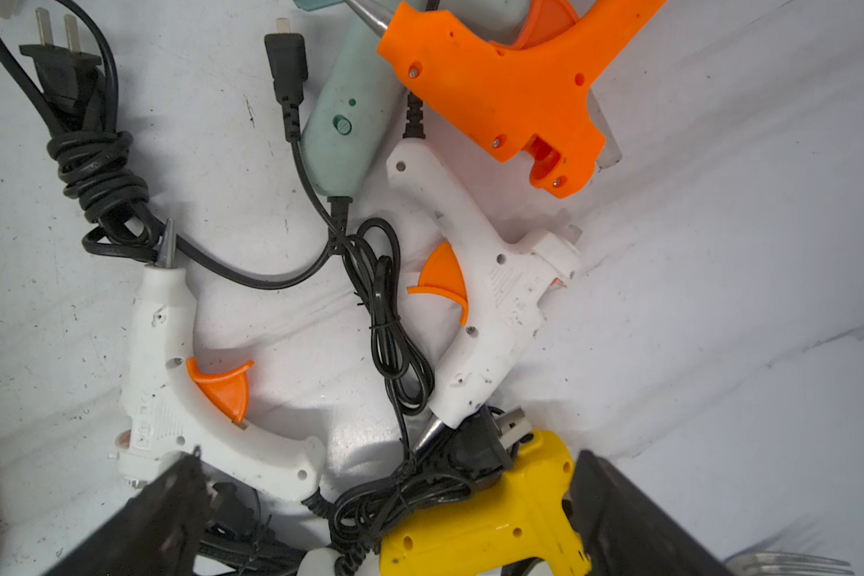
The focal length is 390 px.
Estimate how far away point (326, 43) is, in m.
0.202
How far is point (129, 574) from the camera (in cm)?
6.8
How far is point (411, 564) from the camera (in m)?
0.191
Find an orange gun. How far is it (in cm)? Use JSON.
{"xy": [510, 94], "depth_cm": 15.7}
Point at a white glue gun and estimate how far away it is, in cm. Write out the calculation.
Position in the image: (495, 277)
Edge pixels: (426, 293), (572, 277)
Size in pixels = sqrt((572 - 426)^2 + (293 - 277)^2) = 147 px
Real size: about 7.1 cm
Depth = focal length * real size / size in pixels = 390 * 7.1 / 147 = 18.8 cm
